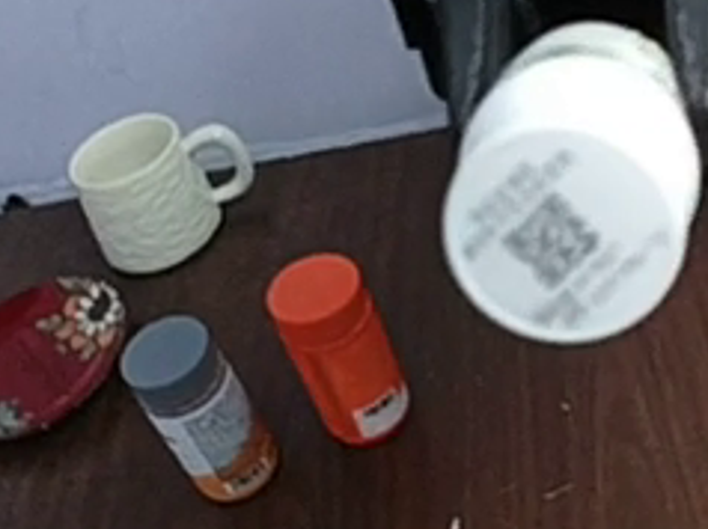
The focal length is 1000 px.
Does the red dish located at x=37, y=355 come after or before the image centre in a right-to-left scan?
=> after
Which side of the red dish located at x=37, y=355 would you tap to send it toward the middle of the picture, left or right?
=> left
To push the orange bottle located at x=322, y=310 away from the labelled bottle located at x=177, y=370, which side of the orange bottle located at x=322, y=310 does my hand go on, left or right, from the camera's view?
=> left
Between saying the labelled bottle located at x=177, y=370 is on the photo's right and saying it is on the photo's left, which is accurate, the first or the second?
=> the second
